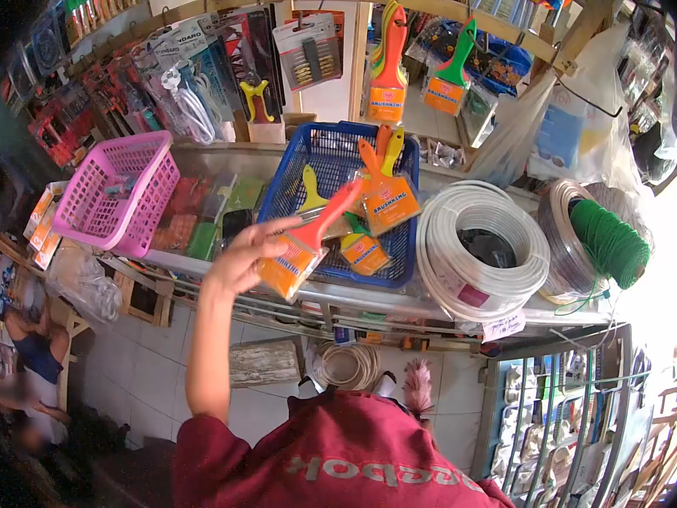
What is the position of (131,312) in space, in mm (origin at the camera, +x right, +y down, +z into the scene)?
(-1248, 347, 1160)

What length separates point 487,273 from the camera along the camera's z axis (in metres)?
0.329

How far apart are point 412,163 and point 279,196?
0.267 metres

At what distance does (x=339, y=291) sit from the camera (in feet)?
1.539

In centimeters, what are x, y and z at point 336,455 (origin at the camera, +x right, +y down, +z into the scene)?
(-0.6, 23.3, 23.3)

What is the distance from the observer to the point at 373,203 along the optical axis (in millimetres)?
469

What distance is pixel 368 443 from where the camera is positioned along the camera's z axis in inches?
10.60

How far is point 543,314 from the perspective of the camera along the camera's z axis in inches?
17.41

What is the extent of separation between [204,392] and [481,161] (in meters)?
0.698

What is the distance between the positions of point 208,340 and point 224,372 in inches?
2.36

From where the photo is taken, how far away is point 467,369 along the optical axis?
4.518 ft

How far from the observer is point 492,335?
46.8 cm

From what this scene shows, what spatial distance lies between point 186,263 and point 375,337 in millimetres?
959

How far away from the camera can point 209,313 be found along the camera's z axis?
1.048 ft

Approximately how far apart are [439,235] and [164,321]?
5.508 ft

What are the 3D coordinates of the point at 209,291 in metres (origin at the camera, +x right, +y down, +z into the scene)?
(-0.171, 0.050, 0.311)

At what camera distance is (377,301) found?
469 mm

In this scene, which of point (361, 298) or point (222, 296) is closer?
point (222, 296)

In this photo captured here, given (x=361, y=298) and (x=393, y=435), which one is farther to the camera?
(x=361, y=298)

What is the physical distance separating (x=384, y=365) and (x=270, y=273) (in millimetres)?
1310
